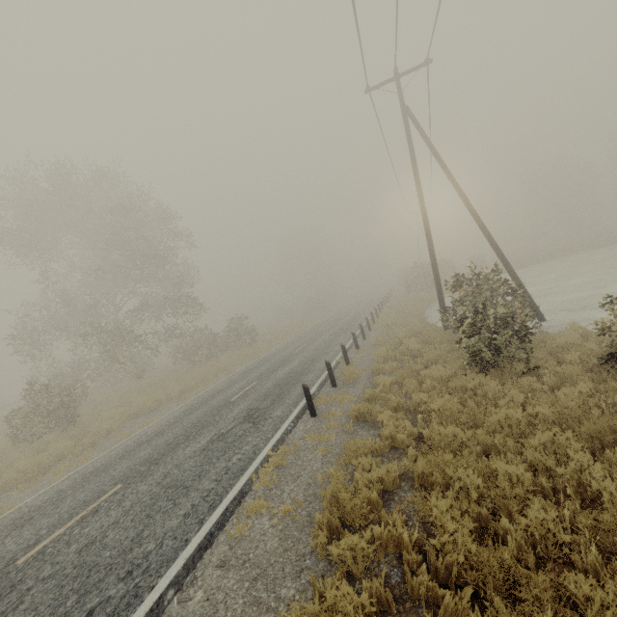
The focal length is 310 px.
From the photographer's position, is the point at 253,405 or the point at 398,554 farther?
the point at 253,405

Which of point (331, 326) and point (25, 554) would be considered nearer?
point (25, 554)

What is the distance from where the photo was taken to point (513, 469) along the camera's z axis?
15.0ft

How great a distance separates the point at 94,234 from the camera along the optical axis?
23656 mm

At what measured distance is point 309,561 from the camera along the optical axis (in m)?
4.40

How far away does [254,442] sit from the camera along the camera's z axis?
8.34 metres

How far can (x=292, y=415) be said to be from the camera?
9570mm

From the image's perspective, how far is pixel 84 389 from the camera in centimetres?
2202

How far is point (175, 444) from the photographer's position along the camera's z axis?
9.56 metres

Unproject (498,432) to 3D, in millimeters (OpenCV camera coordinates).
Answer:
(3722, 2422, 6031)

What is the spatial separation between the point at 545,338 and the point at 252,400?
10206 mm

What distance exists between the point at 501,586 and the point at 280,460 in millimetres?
4946

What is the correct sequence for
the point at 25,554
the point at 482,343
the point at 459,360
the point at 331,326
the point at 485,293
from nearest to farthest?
1. the point at 25,554
2. the point at 482,343
3. the point at 459,360
4. the point at 485,293
5. the point at 331,326

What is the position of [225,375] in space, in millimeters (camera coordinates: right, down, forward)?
(-5482, 4405, 20281)

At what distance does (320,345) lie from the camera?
19703mm

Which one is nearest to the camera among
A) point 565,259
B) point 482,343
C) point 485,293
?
point 482,343

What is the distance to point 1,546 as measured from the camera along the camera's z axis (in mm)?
6617

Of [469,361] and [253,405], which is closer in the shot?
[469,361]

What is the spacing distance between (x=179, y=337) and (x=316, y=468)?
2359 centimetres

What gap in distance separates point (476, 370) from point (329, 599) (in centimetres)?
767

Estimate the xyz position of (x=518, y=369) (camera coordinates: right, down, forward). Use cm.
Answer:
(561, 164, 825)
